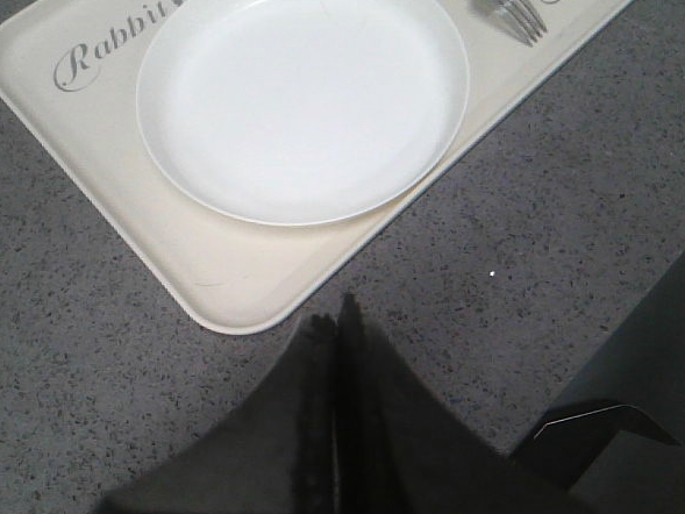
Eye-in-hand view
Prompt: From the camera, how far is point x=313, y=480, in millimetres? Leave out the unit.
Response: 65

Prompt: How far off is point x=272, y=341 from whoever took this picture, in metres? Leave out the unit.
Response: 0.280

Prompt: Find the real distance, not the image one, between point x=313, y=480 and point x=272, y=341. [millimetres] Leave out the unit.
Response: 217

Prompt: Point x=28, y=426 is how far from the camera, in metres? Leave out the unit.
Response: 0.272

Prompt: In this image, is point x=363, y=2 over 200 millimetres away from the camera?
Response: yes

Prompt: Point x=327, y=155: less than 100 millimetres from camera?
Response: no

